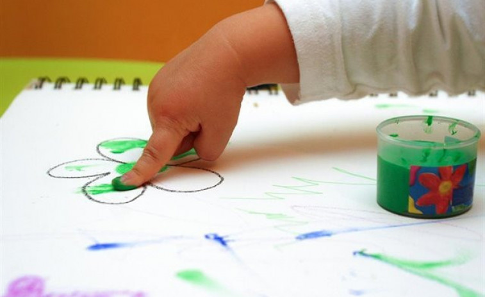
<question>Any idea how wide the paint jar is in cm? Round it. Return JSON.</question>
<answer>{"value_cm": 5}</answer>
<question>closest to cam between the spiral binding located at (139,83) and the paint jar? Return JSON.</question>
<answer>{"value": "paint jar"}</answer>
